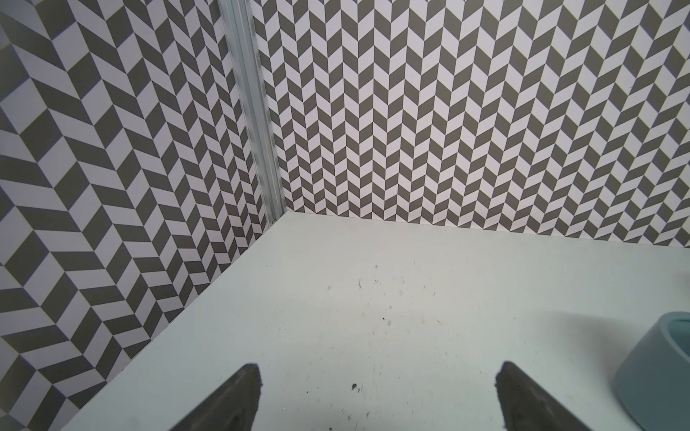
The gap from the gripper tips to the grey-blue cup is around 24.7 centimeters.
